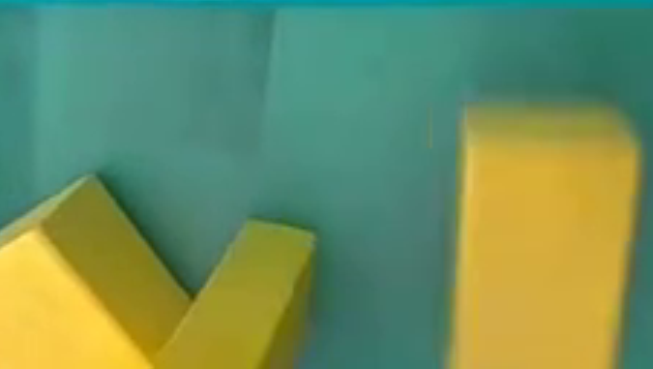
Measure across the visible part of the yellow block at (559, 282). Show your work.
Physical span ≈ 2.8 cm
Edges: (456, 276), (624, 287)
Apparent span = √((624 - 456)² + (287 - 276)²) = 168 px
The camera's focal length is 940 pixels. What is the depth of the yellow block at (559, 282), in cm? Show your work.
Distance = focal length × physical span / apparent span = 940 × 2.8 / 168 = 15.7 cm
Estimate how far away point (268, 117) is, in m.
0.19
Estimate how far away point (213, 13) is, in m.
0.18
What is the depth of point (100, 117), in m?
0.19
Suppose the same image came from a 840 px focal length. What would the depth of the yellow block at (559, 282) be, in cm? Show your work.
Distance = focal length × physical span / apparent span = 840 × 2.8 / 168 = 14.0 cm
